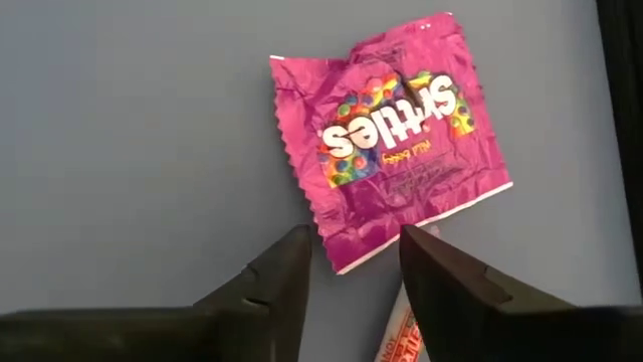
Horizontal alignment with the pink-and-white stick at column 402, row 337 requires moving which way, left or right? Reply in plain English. In this image, the pink-and-white stick at column 402, row 337 sits on the gripper's right.
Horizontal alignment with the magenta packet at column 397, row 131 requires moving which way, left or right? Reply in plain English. In this image, the magenta packet at column 397, row 131 sits on the gripper's right.
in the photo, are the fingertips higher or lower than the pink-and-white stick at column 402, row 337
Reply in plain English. In the photo, the fingertips appear higher than the pink-and-white stick at column 402, row 337.
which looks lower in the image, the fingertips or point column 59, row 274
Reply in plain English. Point column 59, row 274 is lower in the image.
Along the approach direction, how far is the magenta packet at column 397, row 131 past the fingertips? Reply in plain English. For the fingertips to be even with the magenta packet at column 397, row 131, the arm must advance 1.4 cm.
